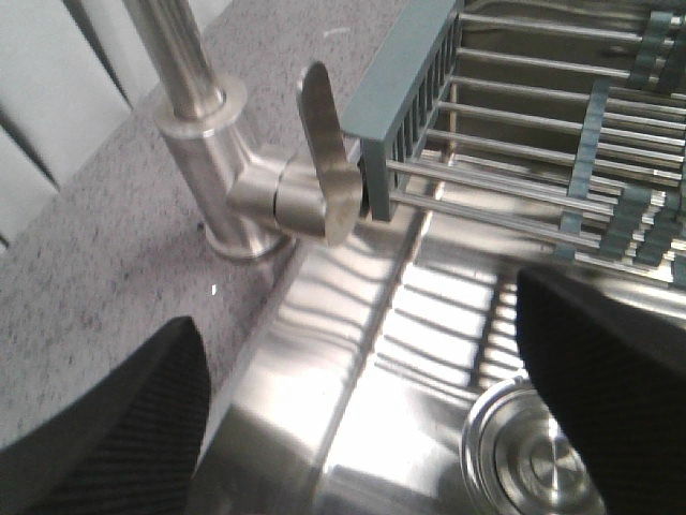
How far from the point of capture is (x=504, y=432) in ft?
1.335

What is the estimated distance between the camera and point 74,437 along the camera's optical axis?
0.071 meters

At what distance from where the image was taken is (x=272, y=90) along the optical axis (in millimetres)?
401

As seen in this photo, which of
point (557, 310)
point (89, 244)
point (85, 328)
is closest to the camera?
point (557, 310)

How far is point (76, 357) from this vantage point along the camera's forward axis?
281 millimetres

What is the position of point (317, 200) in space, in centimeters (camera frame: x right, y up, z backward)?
(-0.6, 1.4, -22.5)

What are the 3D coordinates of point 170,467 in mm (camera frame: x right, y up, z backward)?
(-28, -40, -91)

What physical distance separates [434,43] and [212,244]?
0.695 feet

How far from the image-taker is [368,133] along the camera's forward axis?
1.064ft

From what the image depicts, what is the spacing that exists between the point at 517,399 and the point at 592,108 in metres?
0.243

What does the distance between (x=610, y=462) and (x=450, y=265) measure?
409mm

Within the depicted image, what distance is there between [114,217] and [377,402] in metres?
0.246

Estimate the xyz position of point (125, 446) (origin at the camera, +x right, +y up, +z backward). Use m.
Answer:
(-0.030, -0.031, -0.076)

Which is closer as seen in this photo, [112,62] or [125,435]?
[125,435]

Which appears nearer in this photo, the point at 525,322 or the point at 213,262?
the point at 525,322

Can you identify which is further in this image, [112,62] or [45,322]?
[112,62]

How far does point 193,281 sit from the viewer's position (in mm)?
310

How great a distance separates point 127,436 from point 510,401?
1.299 feet

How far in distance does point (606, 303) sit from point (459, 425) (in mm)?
351

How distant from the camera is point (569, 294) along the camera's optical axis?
0.094 metres

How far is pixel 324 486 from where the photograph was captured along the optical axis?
0.387m

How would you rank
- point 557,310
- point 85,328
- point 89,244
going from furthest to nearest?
point 89,244 > point 85,328 > point 557,310

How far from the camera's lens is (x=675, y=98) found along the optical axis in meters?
0.440
